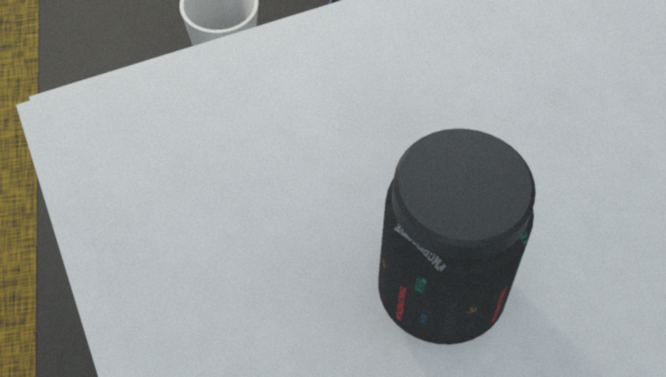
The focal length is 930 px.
What distance separates the spot at pixel (183, 11) from the camera?
Answer:
814 mm
The spot at pixel (499, 112) closer than the jar @ (454, 234)? Answer yes or no.
Answer:
no
The spot at pixel (499, 112) from the jar @ (454, 234), distance?
Answer:
174 mm
